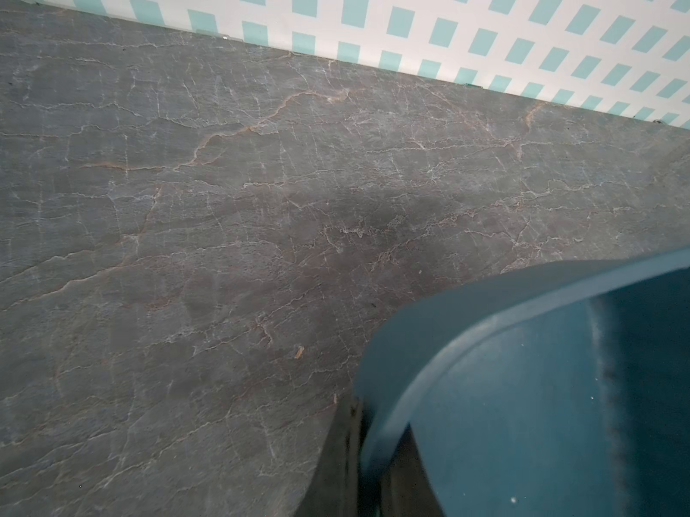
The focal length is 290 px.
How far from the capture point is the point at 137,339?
203mm

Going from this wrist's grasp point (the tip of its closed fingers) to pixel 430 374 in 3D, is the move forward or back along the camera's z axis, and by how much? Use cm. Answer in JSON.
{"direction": "back", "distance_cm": 2.9}

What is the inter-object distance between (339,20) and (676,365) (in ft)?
1.44

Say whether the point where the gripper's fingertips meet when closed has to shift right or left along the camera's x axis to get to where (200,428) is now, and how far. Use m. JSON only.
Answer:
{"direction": "left", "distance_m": 0.096}

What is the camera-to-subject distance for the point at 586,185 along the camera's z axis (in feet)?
1.17

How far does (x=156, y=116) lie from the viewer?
0.918ft

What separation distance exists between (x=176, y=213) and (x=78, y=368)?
0.375 ft

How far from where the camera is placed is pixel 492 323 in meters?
0.07

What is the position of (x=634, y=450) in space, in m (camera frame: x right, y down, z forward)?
(0.158, 0.098, 0.148)

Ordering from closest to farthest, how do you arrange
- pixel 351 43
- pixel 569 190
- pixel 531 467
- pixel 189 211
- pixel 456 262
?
pixel 531 467
pixel 189 211
pixel 456 262
pixel 569 190
pixel 351 43

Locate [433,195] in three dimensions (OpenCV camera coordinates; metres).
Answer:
(0.095, -0.063, 0.301)

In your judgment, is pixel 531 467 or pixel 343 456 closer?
pixel 343 456

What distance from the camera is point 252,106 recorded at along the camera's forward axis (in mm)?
306

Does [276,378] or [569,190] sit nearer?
[276,378]

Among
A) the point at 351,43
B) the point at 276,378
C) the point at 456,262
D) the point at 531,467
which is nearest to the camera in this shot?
the point at 531,467

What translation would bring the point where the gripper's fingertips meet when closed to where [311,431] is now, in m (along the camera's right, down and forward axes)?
(-0.029, 0.059, 0.100)

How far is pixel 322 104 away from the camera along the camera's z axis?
327 millimetres

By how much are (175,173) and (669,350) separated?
1.126 ft

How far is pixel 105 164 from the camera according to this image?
0.825 ft

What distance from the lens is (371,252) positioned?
0.26 meters

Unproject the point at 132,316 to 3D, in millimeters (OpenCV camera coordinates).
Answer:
(-143, 37, 208)

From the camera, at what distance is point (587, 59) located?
404 mm

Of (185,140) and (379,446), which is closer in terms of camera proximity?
(379,446)

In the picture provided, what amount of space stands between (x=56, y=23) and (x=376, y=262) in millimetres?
388

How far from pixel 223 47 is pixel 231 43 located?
0.040 feet

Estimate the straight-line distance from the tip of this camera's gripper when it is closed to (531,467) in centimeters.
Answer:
12.0

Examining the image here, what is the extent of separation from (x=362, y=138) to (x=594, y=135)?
0.37m
